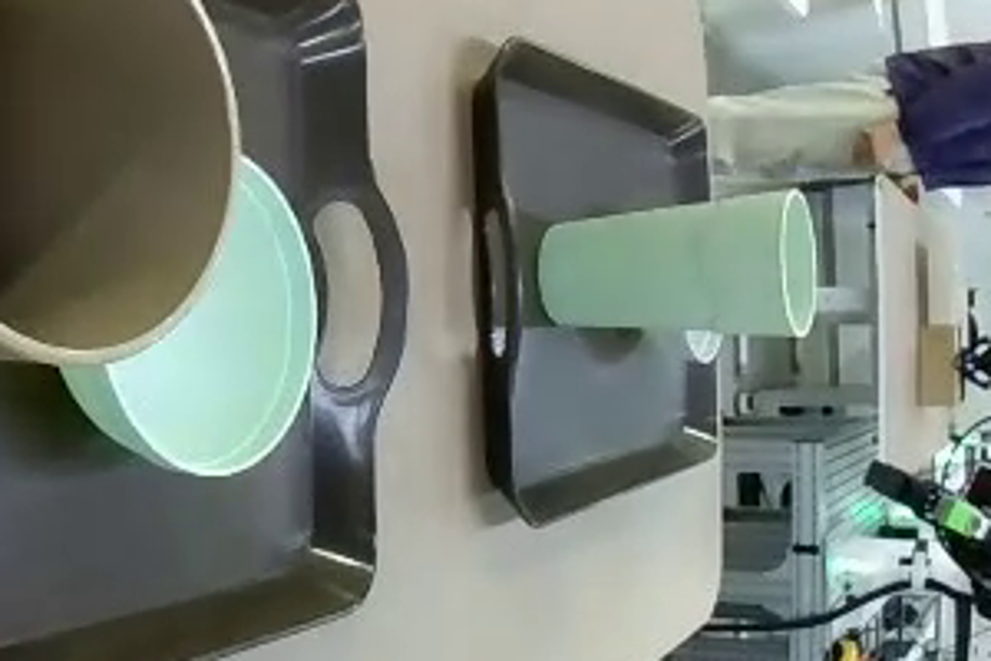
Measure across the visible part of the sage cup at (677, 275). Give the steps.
Physical span ≈ 7.3 cm
Edges: (670, 209), (684, 331)
Span in the image = √((684 − 670)² + (331 − 209)²) = 123 px
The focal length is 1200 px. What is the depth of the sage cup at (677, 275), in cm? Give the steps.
Distance from the camera = focal length × physical span / span in the image = 1200 × 7.3 / 123 = 71.2 cm
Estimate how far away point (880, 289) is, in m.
2.183
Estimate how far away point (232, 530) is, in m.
0.497
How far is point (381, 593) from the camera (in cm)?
60.0
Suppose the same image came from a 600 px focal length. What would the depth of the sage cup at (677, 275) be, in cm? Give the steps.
Distance from the camera = focal length × physical span / span in the image = 600 × 7.3 / 123 = 35.6 cm
